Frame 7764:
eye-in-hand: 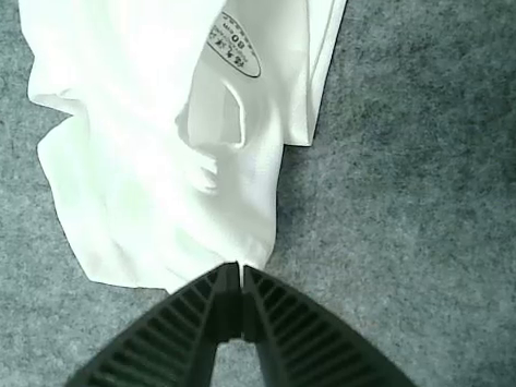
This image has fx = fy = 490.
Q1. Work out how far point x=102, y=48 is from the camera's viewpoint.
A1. 6.2in

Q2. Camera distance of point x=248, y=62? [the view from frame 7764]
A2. 7.1in

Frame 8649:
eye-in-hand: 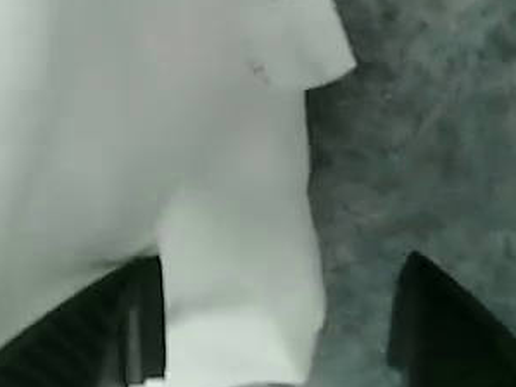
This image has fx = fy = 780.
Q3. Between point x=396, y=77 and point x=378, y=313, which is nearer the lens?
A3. point x=396, y=77

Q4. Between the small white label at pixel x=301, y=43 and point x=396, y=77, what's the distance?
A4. 0.7in

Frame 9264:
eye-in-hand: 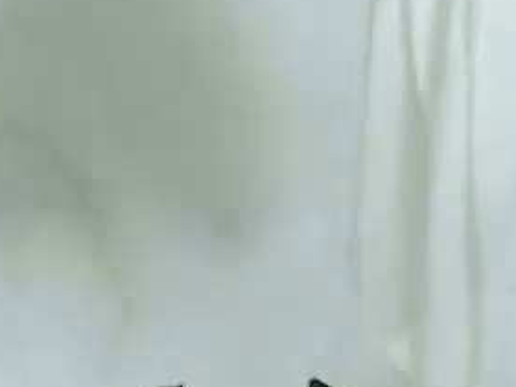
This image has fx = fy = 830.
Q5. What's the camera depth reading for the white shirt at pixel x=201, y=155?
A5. 6.5in

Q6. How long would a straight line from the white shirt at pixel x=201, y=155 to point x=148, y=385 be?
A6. 2.1in

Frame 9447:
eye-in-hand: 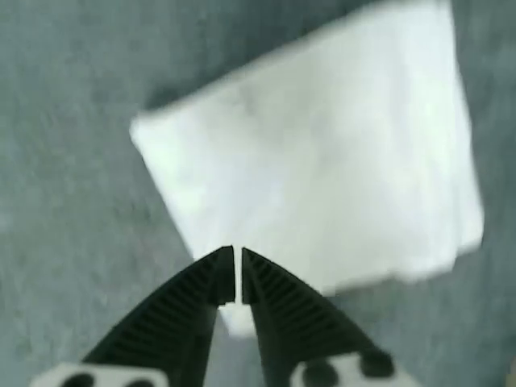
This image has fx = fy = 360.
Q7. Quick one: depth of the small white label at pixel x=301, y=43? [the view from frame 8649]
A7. 5.3in

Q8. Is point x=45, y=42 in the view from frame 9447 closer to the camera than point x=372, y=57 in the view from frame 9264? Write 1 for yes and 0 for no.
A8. 0

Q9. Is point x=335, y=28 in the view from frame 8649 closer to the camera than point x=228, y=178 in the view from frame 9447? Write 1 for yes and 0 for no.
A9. 1

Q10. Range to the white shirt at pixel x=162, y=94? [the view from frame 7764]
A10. 5.9in

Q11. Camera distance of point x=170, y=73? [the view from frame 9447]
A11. 8.2in

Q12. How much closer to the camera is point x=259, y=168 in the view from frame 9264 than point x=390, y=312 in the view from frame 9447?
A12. 2.9in

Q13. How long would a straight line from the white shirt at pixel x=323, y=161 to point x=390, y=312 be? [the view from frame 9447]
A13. 4.3in

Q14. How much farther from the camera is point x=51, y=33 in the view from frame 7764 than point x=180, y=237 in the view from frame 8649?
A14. 0.9in

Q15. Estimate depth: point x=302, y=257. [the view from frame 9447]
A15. 9.1in

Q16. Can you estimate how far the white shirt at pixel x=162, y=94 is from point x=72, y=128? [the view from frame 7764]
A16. 2.4in

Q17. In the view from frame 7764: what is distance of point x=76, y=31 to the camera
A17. 6.2in

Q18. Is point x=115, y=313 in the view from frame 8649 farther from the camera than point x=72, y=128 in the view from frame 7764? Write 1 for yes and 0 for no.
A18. 0

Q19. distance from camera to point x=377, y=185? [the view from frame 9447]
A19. 8.7in

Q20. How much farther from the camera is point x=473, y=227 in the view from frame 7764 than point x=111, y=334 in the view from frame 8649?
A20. 3.0in

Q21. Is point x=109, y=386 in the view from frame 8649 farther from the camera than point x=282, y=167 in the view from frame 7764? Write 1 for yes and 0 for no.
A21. 0

